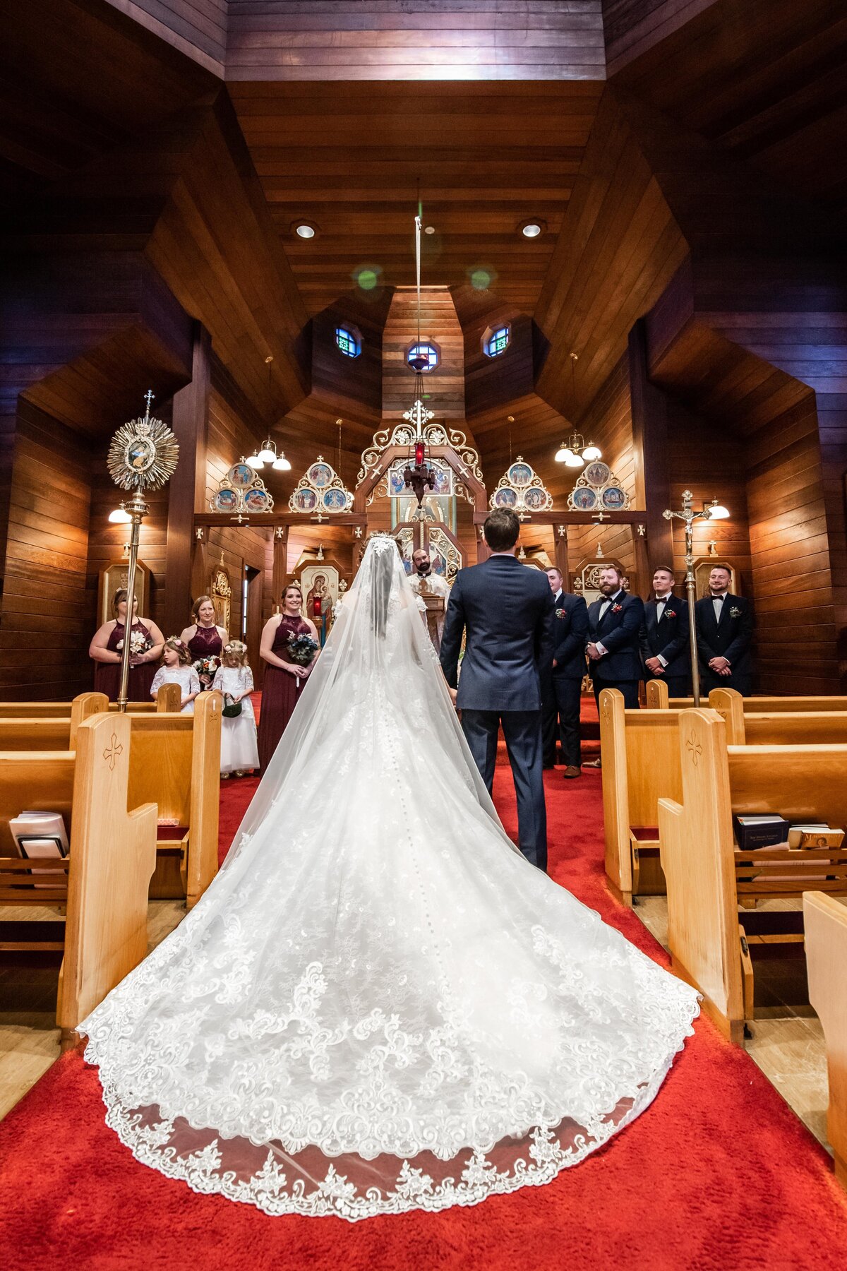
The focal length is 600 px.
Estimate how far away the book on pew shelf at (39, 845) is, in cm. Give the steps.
Opposite edges: (33, 810), (53, 887)
True size ≈ 23.7 cm
Size in the image = sqrt((53 - 33)^2 + (887 - 810)^2) = 80 px
Depth = focal length * true size / size in the image = 600 * 23.7 / 80 = 177.8 cm
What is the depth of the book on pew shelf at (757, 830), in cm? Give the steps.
Opposite edges: (733, 832), (789, 830)
True size ≈ 16.4 cm
Size in the image = sqrt((789 - 733)^2 + (832 - 830)^2) = 56 px
Depth = focal length * true size / size in the image = 600 * 16.4 / 56 = 175.7 cm
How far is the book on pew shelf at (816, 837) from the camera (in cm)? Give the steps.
Opposite edges: (787, 837), (844, 837)
True size ≈ 16.9 cm
Size in the image = 844 - 787 = 57 px
Depth = focal length * true size / size in the image = 600 * 16.9 / 57 = 177.9 cm
